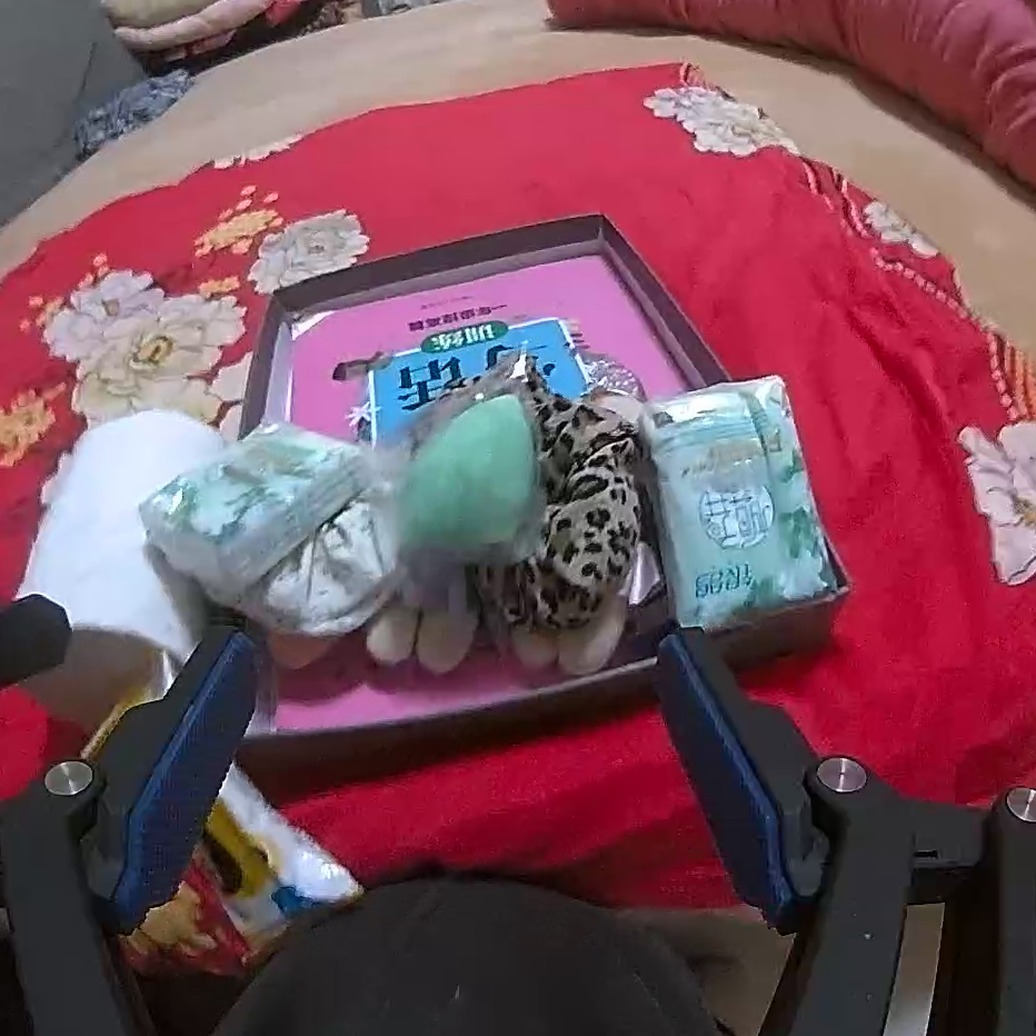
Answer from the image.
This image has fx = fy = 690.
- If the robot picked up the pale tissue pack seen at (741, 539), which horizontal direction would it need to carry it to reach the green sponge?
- Left.
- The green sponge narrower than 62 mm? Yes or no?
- Yes.
